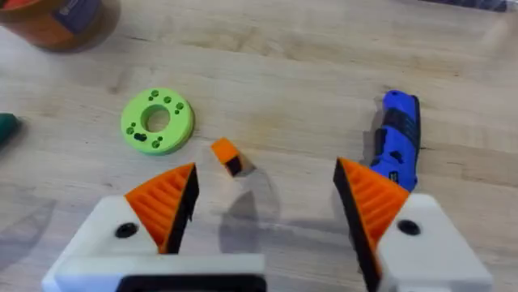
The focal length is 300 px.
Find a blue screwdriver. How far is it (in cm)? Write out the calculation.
Position in the image: (396, 138)
Edges: (375, 134), (419, 144)
Size in pixels = √((419 - 375)² + (144 - 134)²) = 45 px
True size ≈ 5.2 cm
Distance = focal length × true size / size in pixels = 300 × 5.2 / 45 = 34.7 cm
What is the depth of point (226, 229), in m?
0.36
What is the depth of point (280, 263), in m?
0.35
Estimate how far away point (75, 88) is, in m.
0.41
